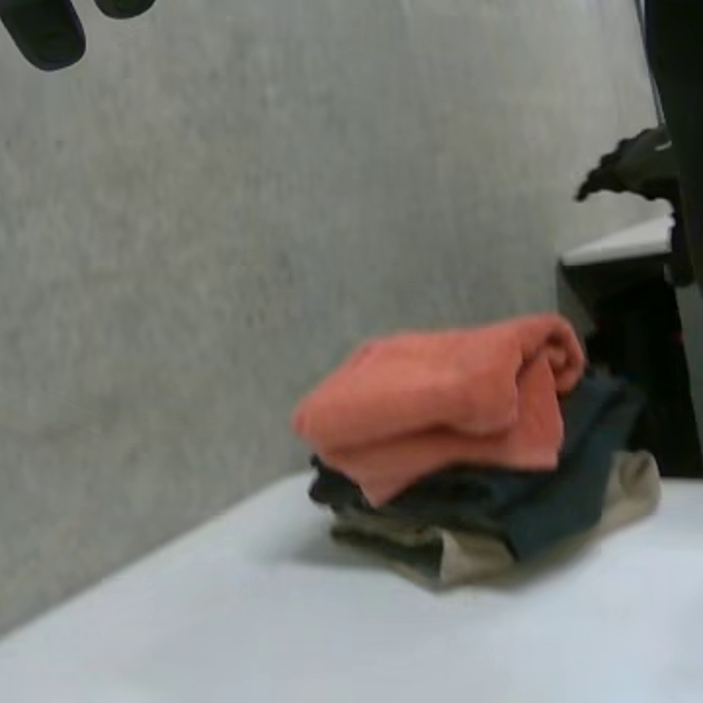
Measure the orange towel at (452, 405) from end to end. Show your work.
True size ~ 23.3 cm
Opposite edges: (301, 436), (575, 381)
Size in the image = sqrt((575 - 301)**2 + (436 - 381)**2) = 279 px
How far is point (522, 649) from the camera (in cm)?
49.9
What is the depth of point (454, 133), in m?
1.481
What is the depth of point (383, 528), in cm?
65.5
